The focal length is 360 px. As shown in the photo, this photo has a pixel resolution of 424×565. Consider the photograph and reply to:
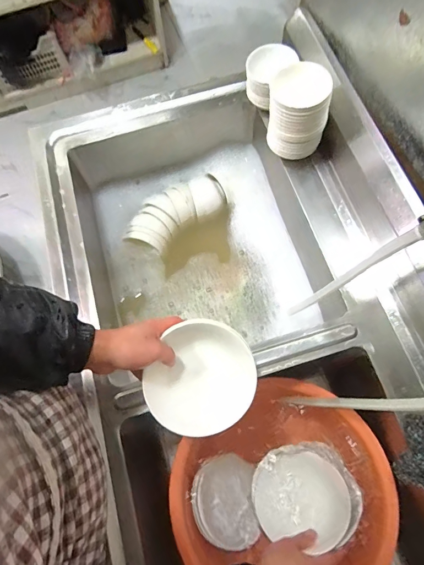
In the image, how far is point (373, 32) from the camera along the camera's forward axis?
1.798 feet

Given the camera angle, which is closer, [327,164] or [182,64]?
[327,164]

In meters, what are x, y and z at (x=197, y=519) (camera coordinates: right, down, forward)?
(-0.024, 0.411, 0.623)

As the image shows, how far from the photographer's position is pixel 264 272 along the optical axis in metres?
0.798

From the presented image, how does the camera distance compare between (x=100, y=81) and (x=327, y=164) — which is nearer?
(x=327, y=164)

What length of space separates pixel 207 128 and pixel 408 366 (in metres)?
0.629

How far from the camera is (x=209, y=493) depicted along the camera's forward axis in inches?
25.37

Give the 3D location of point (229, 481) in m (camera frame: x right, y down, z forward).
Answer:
(0.034, 0.374, 0.675)

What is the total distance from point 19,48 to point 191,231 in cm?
142.5

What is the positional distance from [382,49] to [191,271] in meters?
0.523

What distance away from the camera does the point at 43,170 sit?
72.4 cm

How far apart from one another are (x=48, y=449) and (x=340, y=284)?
44.9cm

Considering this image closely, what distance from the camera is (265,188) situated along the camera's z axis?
870 millimetres

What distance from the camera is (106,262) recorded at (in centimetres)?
84.5

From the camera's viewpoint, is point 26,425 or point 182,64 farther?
point 182,64

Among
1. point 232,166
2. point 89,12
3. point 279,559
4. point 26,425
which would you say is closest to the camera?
point 26,425

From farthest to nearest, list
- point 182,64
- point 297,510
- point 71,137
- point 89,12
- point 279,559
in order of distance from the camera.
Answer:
point 182,64
point 89,12
point 71,137
point 297,510
point 279,559

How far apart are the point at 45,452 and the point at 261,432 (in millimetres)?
407

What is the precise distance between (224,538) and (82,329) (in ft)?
1.544

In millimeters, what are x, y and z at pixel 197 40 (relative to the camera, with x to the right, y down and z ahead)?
(-78, -1351, 1998)

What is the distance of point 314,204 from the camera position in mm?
680

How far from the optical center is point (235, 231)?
33.17 inches

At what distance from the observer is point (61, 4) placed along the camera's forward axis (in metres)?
1.607
